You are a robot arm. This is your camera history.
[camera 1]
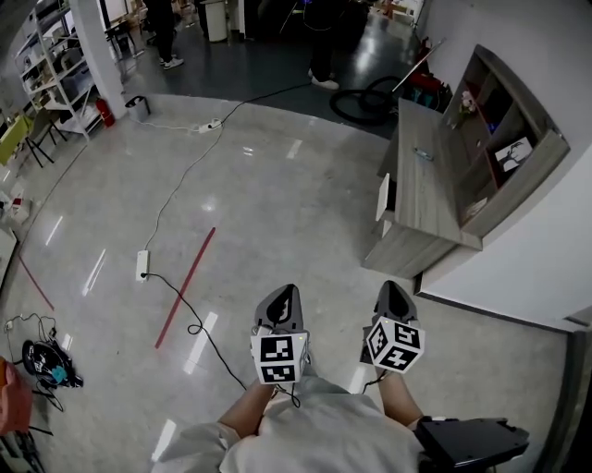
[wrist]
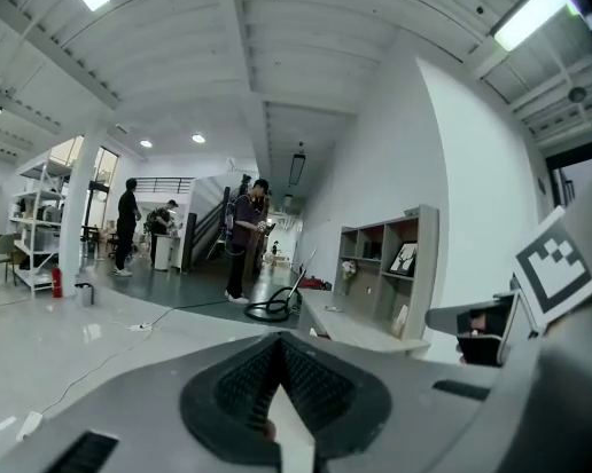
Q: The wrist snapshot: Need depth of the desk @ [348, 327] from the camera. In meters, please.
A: 0.75
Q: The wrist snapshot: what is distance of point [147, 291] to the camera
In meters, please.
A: 1.75
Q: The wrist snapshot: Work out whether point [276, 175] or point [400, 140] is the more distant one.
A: point [276, 175]
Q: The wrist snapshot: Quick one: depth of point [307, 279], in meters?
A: 2.15
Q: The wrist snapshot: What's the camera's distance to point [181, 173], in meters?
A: 3.67
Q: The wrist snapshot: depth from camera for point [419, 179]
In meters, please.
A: 0.87
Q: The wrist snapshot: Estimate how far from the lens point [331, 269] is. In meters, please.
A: 2.18
